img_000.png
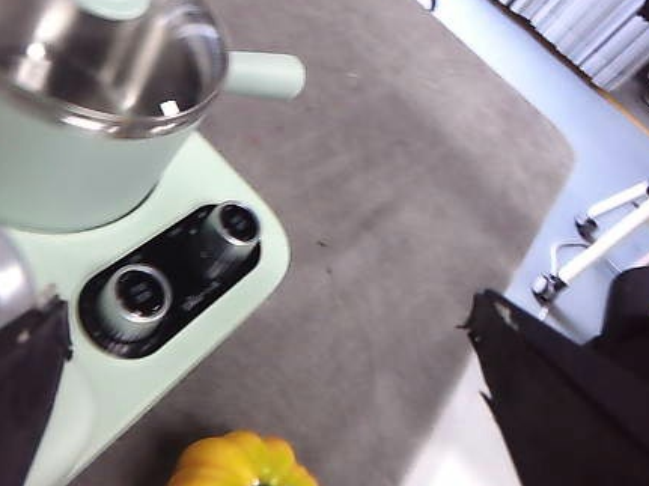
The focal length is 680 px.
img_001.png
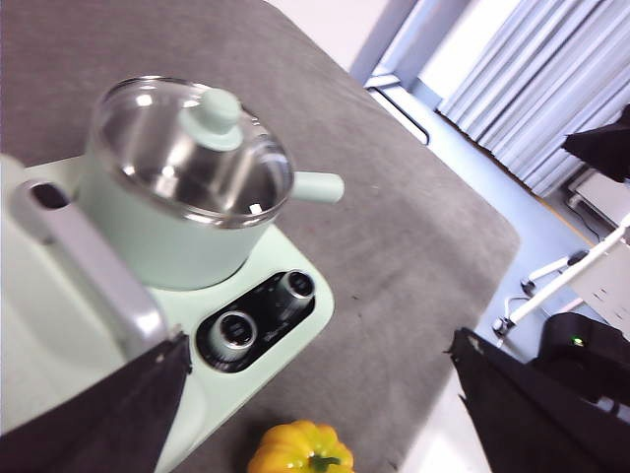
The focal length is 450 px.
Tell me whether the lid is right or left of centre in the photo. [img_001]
left

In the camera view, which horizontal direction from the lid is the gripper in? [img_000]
right

